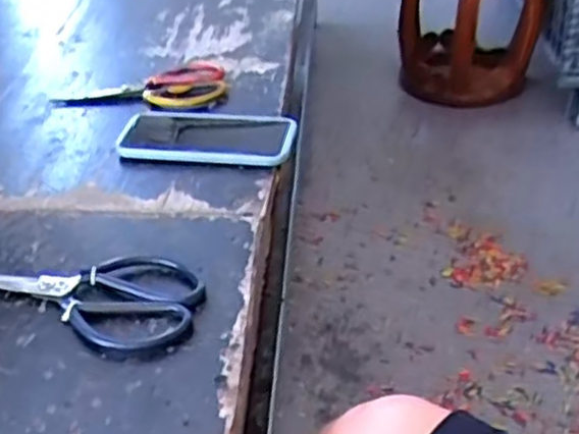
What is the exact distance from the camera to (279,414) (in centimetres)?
113.8

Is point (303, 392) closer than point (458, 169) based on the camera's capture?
Yes

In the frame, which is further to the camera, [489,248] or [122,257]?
[489,248]

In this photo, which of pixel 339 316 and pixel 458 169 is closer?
pixel 339 316

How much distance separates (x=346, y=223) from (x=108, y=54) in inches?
27.91

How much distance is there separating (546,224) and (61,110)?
1.02 meters

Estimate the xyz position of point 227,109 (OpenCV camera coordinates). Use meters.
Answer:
(-0.066, -0.114, 0.781)

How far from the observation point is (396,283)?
137.8 centimetres

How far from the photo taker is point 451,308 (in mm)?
1327

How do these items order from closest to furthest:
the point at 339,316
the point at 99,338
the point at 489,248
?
the point at 99,338 → the point at 339,316 → the point at 489,248

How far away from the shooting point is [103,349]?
49.5 cm

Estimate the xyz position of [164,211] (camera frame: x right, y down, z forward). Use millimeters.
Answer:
(-109, -5, 630)

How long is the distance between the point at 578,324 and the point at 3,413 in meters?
1.06

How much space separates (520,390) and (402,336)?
20.1 centimetres

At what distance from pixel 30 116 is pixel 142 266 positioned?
34.1 centimetres

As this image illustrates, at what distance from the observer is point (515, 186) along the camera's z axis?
5.213 ft

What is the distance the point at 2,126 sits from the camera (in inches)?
30.87

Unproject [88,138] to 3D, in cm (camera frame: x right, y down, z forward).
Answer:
(-20.9, -8.3, 74.6)

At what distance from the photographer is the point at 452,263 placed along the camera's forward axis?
141.2cm

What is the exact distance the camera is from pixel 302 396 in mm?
1164

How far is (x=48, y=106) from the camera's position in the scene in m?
0.83

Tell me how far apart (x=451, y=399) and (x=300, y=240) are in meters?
0.45

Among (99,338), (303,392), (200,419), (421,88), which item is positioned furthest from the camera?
(421,88)
